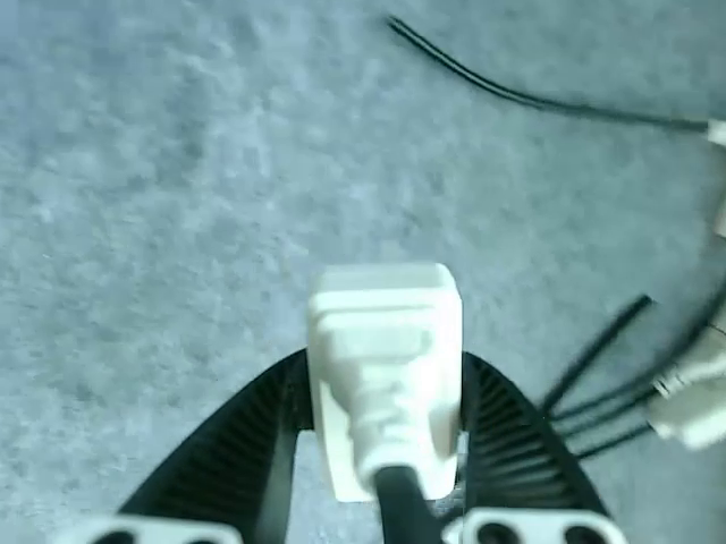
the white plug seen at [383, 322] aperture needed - 32 millimetres
